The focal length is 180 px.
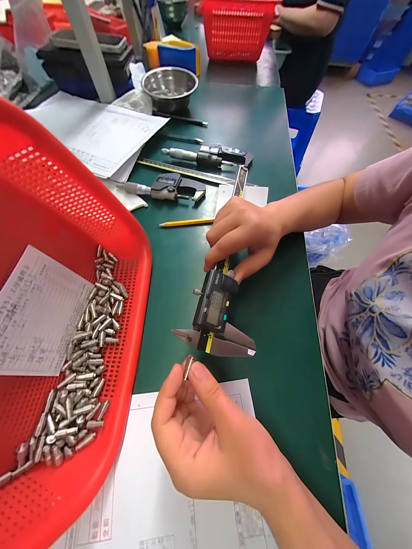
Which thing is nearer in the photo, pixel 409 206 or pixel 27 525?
pixel 27 525

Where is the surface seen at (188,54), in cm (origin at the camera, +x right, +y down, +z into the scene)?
(-4.3, -55.4, 44.9)

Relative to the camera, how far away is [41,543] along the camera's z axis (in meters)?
0.121

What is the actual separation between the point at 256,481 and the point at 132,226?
0.272m

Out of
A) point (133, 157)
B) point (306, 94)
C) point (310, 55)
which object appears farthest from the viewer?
point (306, 94)

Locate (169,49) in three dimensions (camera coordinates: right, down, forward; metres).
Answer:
(-0.088, -0.548, 0.434)

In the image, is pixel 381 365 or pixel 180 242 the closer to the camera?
pixel 381 365

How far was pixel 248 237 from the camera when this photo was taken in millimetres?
185

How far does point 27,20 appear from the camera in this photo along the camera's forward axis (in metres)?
0.368

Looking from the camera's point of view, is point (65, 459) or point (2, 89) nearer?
point (65, 459)

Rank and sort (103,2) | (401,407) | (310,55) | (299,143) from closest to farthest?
1. (401,407)
2. (103,2)
3. (310,55)
4. (299,143)

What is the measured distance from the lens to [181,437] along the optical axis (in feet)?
0.428

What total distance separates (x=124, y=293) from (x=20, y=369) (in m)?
0.117

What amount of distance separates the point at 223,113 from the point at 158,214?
49.4cm

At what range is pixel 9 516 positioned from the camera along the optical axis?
129 mm

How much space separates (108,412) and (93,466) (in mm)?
40

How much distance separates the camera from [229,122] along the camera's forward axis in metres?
0.630

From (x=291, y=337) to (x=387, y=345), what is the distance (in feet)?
0.369

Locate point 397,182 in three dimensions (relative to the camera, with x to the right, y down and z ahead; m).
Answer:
(0.215, -0.104, 0.201)

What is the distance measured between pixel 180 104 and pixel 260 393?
58.5 cm

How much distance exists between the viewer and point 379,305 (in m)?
0.190

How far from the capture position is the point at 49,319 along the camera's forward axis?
0.187m

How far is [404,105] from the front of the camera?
4.772 feet
